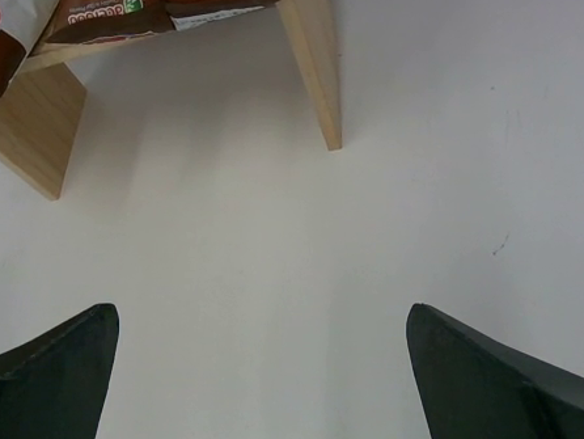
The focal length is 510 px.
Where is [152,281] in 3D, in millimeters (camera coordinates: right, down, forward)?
(-157, 69, 566)

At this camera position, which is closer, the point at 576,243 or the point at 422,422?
the point at 422,422

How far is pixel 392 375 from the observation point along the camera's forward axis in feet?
1.464

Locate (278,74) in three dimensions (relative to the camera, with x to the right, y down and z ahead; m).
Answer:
(-0.018, -0.187, 0.672)

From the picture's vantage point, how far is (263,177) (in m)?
0.594

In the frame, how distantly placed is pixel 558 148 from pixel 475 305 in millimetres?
181

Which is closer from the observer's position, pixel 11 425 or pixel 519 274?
pixel 11 425

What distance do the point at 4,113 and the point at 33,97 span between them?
2.41 inches

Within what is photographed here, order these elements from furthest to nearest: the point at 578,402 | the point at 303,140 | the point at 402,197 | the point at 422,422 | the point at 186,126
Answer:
the point at 186,126, the point at 303,140, the point at 402,197, the point at 422,422, the point at 578,402

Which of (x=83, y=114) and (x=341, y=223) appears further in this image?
(x=83, y=114)

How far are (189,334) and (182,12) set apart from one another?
305 mm

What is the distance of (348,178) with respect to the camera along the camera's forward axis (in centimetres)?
56.1

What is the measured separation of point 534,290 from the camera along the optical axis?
0.450 m

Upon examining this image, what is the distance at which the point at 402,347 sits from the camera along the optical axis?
0.456 m

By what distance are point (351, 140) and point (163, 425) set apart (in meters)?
0.360

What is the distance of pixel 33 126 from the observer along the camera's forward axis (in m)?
0.645

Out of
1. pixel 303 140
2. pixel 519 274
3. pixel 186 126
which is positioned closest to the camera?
pixel 519 274

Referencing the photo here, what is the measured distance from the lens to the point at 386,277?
0.493m

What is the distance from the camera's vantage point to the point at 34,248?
64.3 centimetres

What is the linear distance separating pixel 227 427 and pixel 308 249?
7.55 inches

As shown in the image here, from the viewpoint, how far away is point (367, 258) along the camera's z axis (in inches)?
20.02

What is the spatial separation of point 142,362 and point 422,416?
0.282m

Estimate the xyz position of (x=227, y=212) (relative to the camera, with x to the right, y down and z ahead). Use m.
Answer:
(-0.074, -0.007, 0.584)
